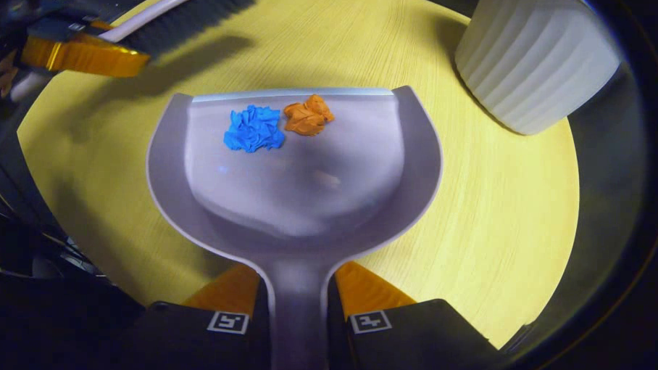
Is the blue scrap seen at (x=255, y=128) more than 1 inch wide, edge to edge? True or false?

True.

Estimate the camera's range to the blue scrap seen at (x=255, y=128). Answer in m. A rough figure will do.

0.16 metres.

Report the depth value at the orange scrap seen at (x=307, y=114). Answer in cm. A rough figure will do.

16 centimetres.

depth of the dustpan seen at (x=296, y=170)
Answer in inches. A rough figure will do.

6 inches.

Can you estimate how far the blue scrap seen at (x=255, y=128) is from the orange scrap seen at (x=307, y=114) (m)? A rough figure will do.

0.04 metres.

